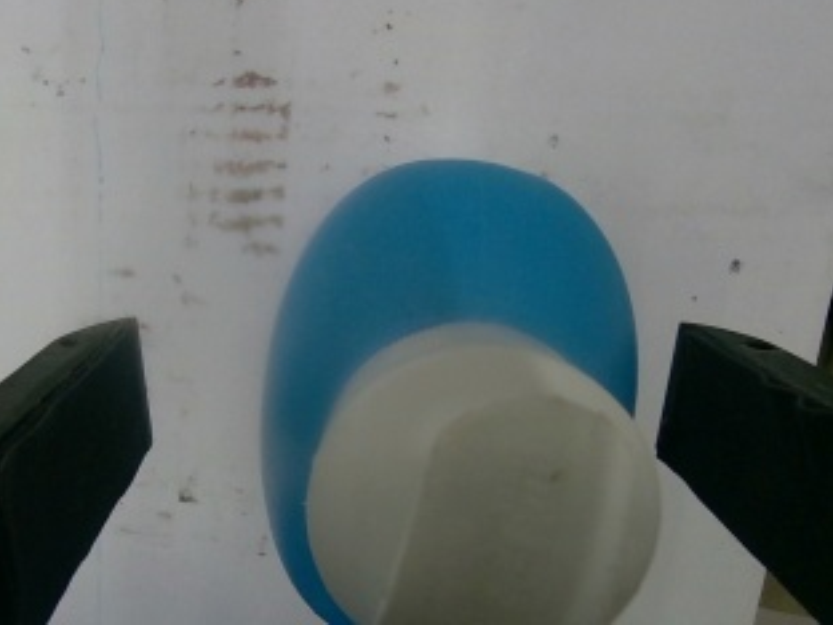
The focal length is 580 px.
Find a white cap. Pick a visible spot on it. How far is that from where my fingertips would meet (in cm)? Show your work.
Where the fingertips would meet: at (394, 343), depth ≈ 11.4 cm
White cap: at (487, 471), depth ≈ 4.4 cm
Ahead = object depth - fingertip depth = 4.4 - 11.4 = -7.0 cm
Right of the fingertips ≈ 0.1 cm
Down from the fingertips ≈ 0.5 cm
Distance = sqrt(ahead^2 + right^2 + down^2) = sqrt((-7.0)^2 + 0.1^2 + 0.5^2) = 7.0 cm
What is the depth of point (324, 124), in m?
0.229
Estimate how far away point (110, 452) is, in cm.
8.6
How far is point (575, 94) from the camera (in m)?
0.223
